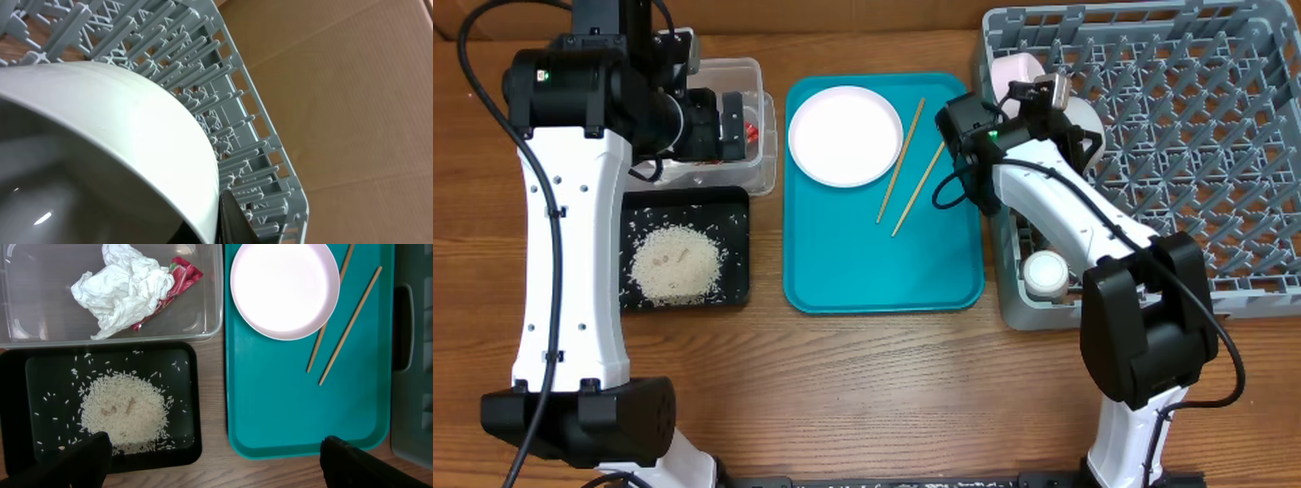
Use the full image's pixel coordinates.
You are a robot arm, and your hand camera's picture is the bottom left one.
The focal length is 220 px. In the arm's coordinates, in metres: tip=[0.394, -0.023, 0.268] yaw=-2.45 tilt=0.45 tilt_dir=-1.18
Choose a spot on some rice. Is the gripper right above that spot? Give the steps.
Rice: at (122, 412)
Where the gripper would land: (193, 382)
Offset right in the picture ≈ -0.113 m
Offset up in the picture ≈ -0.049 m
Picture right, in the arm's axes = (cos(yaw), sin(yaw)) = (cos(-2.45), sin(-2.45)) = (-0.770, -0.638)
Picture up, in the arm's axes = (-sin(yaw), cos(yaw)) = (0.638, -0.770)
Move = offset right × picture right + offset up × picture up = -0.113 × (-0.770, -0.638) + (-0.049) × (0.638, -0.770) = (0.056, 0.110) m
New position = tip + move = (0.394, -0.023) + (0.056, 0.110) = (0.450, 0.087) m
Distance to move = √(0.056² + 0.110²) = 0.123 m
Lined up (within 0.02 m)? 0.123 ≥ 0.02, so no
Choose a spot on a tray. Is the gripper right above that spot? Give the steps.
Tray: at (14, 400)
Where the gripper would land: (193, 382)
Offset right in the picture ≈ -0.259 m
Offset up in the picture ≈ -0.024 m
Picture right, in the arm's axes = (cos(yaw), sin(yaw)) = (cos(-2.45), sin(-2.45)) = (-0.770, -0.638)
Picture up, in the arm's axes = (-sin(yaw), cos(yaw)) = (0.638, -0.770)
Move = offset right × picture right + offset up × picture up = -0.259 × (-0.770, -0.638) + (-0.024) × (0.638, -0.770) = (0.184, 0.184) m
New position = tip + move = (0.394, -0.023) + (0.184, 0.184) = (0.578, 0.161) m
Distance to move = √(0.184² + 0.184²) = 0.260 m
Lined up (within 0.02 m)? 0.260 ≥ 0.02, so no
